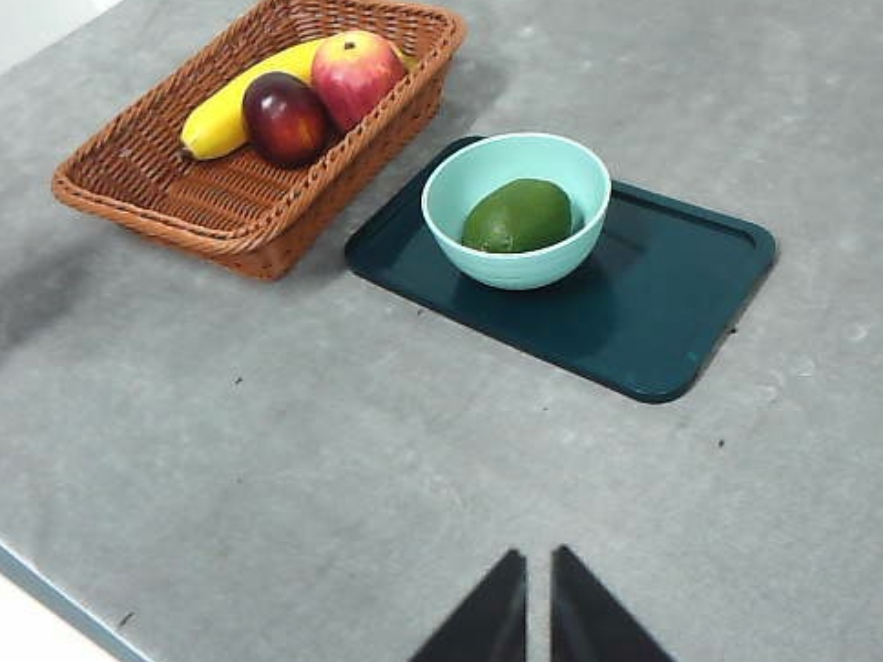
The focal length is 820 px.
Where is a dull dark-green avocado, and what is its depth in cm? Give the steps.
Pixel: (517, 216)
Endpoints: (467, 216), (571, 216)
Size in pixels = 571 - 467 = 104 px
True size ~ 6.7 cm
Distance = focal length * true size / size in pixels = 820 * 6.7 / 104 = 52.8 cm
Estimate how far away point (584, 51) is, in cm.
72.2
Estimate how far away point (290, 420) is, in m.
0.500
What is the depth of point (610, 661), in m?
0.087
